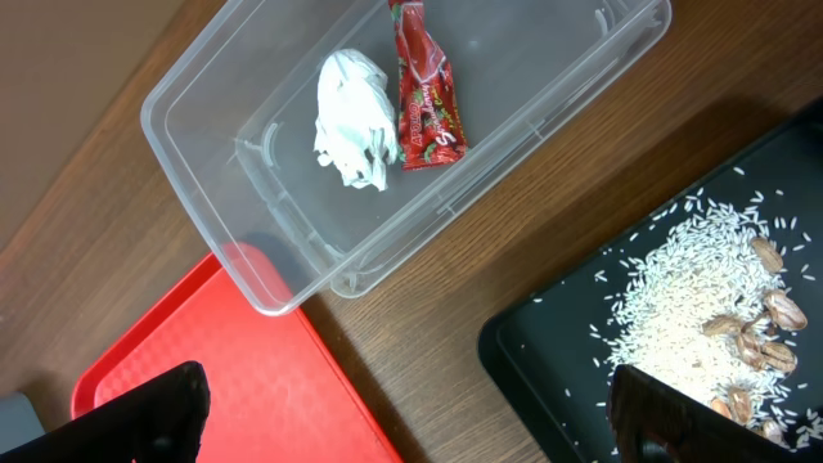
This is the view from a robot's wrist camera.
Q1. Could you estimate the x, y, z coordinates of the red wrapper relative to the camera? I'd like them in inches, and the axes are x right, y up, z backward.
A1. (0.7, 2.7, -12.2)

Q2. What is the 3D position of the white tissue relative to the camera, given as x, y, z in inches with axes x right, y up, z backward?
A2. (-1.6, 3.6, -12.5)

